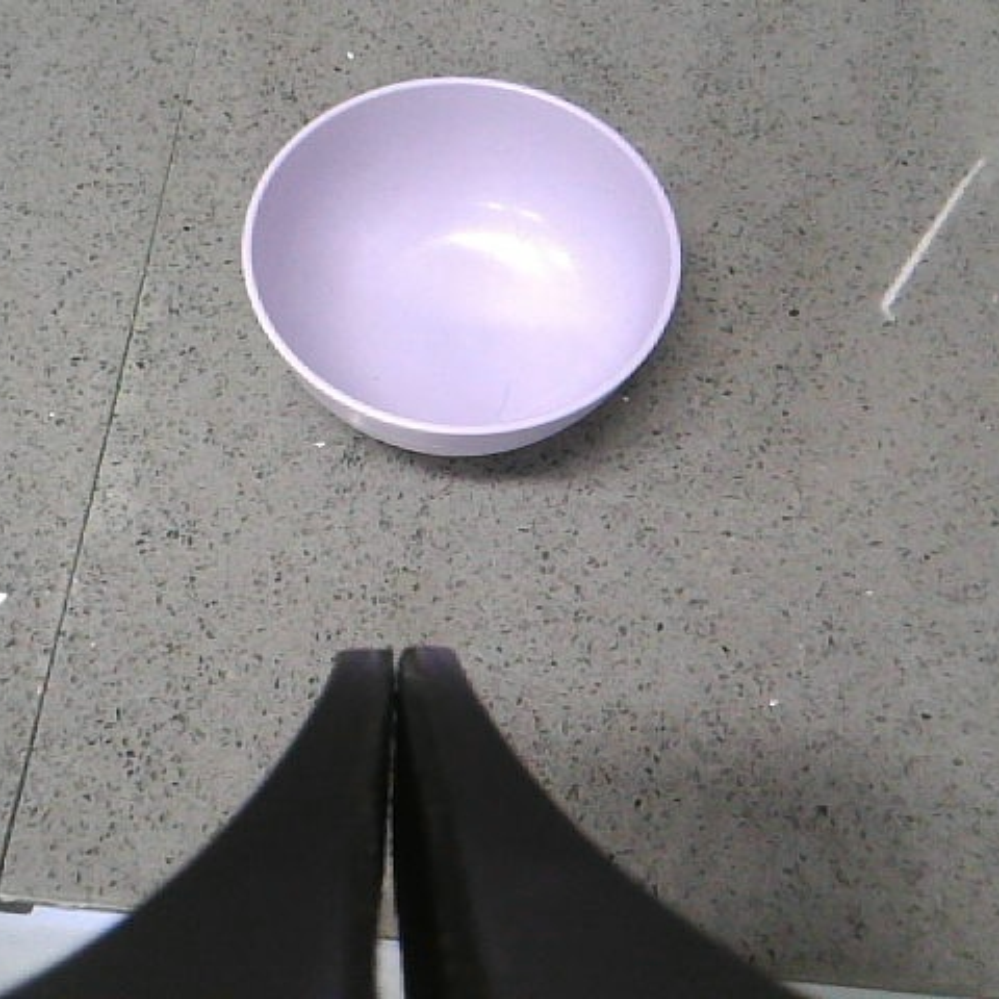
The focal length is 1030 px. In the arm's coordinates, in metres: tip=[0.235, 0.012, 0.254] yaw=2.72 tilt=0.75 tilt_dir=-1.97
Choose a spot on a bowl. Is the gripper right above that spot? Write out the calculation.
Bowl: at (463, 263)
Spot straight below the gripper: (398, 817)
Offset right in the picture ≈ 0.021 m
Offset up in the picture ≈ 0.185 m
Picture right, in the arm's axes = (cos(yaw), sin(yaw)) = (cos(2.72), sin(2.72)) = (-0.912, 0.409)
Picture up, in the arm's axes = (-sin(yaw), cos(yaw)) = (-0.409, -0.912)
Move = offset right × picture right + offset up × picture up = 0.021 × (-0.912, 0.409) + 0.185 × (-0.409, -0.912) = (-0.095, -0.160) m
Goal = tip + move = (0.235, 0.012) + (-0.095, -0.160) = (0.140, -0.148) m
Distance to move = √((-0.095)² + (-0.160)²) = 0.186 m
Lined up (within 0.02 m)? 0.186 ≥ 0.02, so no
